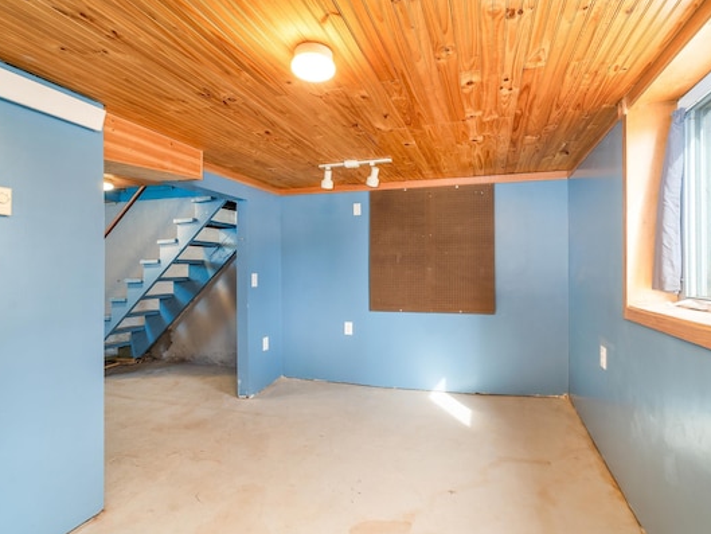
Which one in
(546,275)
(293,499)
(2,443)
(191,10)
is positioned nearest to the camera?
(191,10)

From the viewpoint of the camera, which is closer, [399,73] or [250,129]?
[399,73]

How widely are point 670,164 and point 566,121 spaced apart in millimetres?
628

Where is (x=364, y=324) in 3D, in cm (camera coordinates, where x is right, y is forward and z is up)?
(11, 365, -60)

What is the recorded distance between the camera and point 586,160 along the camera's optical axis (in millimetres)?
2539

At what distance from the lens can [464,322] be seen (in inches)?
132

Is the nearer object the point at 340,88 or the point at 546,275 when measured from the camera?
the point at 340,88

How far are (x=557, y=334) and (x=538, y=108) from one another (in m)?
2.17

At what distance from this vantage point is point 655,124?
1.64 metres

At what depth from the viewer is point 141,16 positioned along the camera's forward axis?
1.20 metres

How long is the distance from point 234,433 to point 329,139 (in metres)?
2.23

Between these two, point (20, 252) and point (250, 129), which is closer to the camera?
point (20, 252)

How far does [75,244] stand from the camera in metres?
1.77

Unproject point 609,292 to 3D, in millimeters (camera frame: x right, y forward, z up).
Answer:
(1524, 2015, -151)

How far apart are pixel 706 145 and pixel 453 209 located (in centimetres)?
200

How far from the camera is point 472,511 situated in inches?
68.9

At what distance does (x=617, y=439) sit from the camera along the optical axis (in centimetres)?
187

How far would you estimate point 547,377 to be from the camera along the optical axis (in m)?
3.19

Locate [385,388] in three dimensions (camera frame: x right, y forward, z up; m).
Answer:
(0.31, 3.55, -1.22)

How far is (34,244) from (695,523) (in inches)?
110

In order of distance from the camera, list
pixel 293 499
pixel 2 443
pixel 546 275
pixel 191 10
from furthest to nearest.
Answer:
pixel 546 275
pixel 293 499
pixel 2 443
pixel 191 10

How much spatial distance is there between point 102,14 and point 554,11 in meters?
1.50

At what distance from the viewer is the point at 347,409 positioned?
306 centimetres
